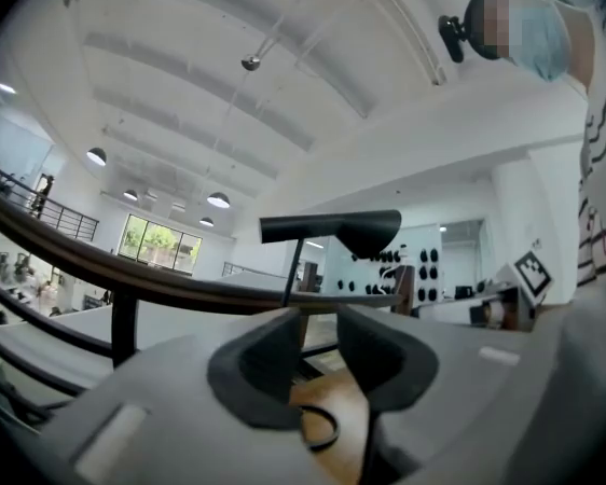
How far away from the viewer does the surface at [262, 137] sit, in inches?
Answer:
~138.5 in
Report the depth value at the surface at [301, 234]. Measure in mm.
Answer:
~304 mm
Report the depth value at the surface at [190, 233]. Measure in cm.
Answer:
~616.5 cm
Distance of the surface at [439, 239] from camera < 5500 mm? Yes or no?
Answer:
yes
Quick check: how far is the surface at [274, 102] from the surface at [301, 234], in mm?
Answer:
~3683 mm
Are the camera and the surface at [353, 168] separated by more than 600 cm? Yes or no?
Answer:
no
